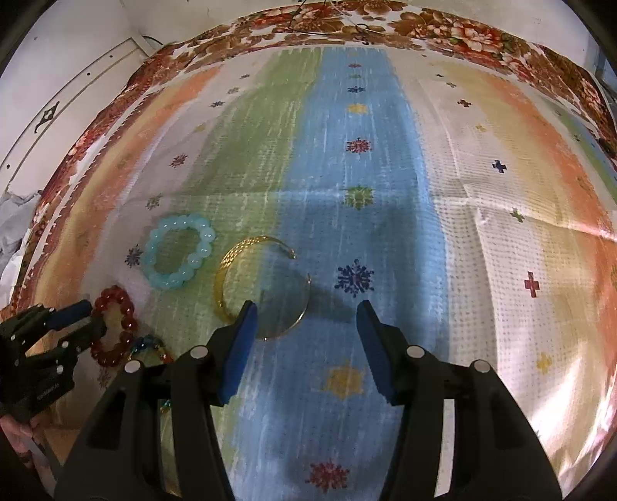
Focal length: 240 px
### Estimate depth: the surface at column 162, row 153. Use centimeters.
About 24 centimeters from the camera.

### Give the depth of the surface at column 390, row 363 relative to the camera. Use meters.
Approximately 0.07 meters.

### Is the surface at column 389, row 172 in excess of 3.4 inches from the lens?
yes

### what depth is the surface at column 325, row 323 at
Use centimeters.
The surface at column 325, row 323 sits about 13 centimeters away.

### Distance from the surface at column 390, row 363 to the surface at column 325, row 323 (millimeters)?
Around 61 millimeters, point to point.

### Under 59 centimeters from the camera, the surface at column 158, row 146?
yes

